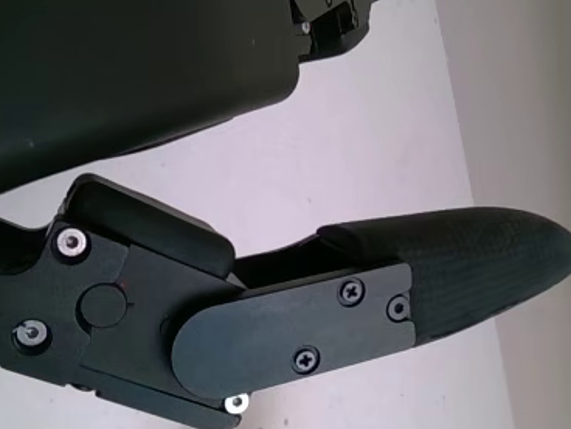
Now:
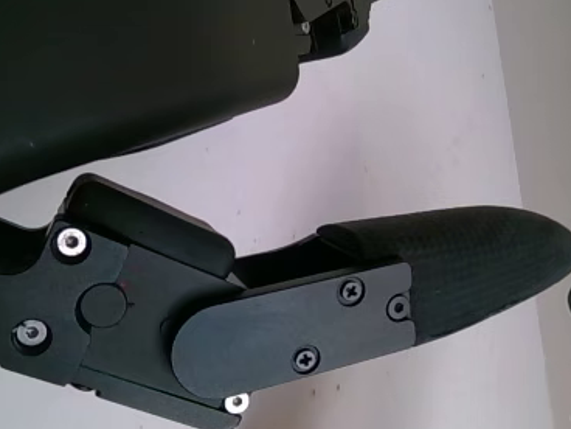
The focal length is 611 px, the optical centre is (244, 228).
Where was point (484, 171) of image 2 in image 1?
[436, 186]
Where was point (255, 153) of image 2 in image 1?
[190, 199]
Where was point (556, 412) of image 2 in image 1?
[518, 415]
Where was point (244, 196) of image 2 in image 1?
hidden
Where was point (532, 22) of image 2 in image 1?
[479, 35]
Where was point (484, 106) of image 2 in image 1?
[435, 121]
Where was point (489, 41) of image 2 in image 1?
[438, 55]
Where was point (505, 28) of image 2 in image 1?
[453, 42]
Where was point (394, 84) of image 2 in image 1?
[338, 111]
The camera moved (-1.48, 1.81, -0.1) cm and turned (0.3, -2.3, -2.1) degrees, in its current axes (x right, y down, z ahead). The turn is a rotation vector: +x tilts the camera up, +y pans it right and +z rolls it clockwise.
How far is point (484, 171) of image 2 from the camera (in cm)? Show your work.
In image 1: (436, 186)
Lens distortion: small
Corrected for the turn = (436, 186) rotated by (-0.3, 2.3, 2.1) degrees = (465, 196)
Parallax in y = 196 - 171 = 25 px
Pixels from centre = 196 - 228 = -32 px
Depth = (focal length * move down - pixels from centre * move ahead) / parallax = (611 * 1.81 - (-32) * (-0.1)) / 25 = (1105.91 - 3.2) / 25 = 1102.71 / 25 = 44.1 cm
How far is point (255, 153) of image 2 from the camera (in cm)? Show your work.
In image 1: (190, 199)
Lens distortion: small
Corrected for the turn = (190, 199) rotated by (-0.3, 2.3, 2.1) degrees = (216, 201)
Parallax in y = 201 - 153 = 48 px
Pixels from centre = 201 - 228 = -27 px
Depth = (focal length * move down - pixels from centre * move ahead) / parallax = (611 * 1.81 - (-27) * (-0.1)) / 48 = (1105.91 - 2.7) / 48 = 1103.21 / 48 = 23.0 cm
